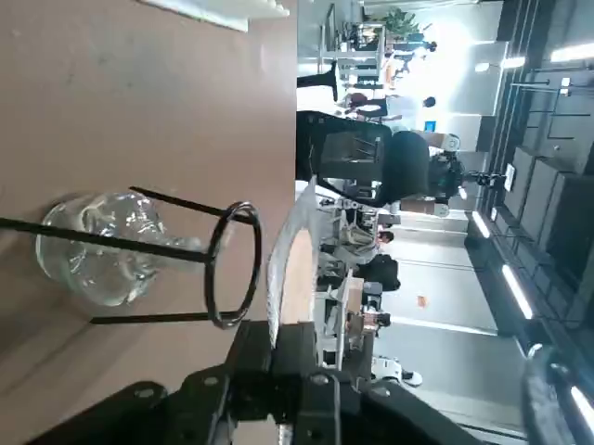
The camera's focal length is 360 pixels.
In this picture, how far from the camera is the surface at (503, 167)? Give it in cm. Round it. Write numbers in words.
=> five hundred fifty-two centimetres
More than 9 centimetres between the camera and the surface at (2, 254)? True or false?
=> true
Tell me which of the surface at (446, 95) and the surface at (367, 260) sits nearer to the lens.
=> the surface at (367, 260)
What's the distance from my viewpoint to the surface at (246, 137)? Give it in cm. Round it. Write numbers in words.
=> fifty-three centimetres
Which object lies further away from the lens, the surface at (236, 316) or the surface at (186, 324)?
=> the surface at (186, 324)
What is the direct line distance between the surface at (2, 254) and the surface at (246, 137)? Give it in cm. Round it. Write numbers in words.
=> thirty-seven centimetres
